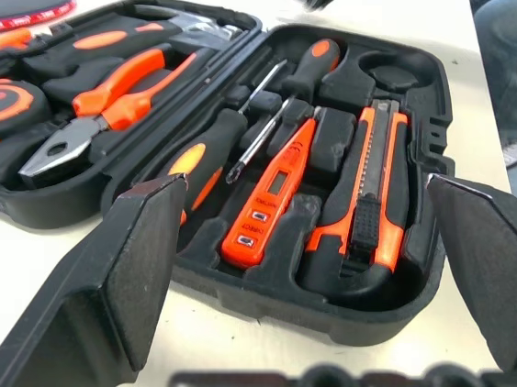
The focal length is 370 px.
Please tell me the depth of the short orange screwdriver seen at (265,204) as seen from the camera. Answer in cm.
Around 16.6 centimeters.
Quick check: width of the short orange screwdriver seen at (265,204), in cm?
Around 1.8 centimeters.
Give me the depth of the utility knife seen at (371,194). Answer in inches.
Around 6.8 inches.
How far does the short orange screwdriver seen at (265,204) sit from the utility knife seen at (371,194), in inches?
Around 2.0 inches.
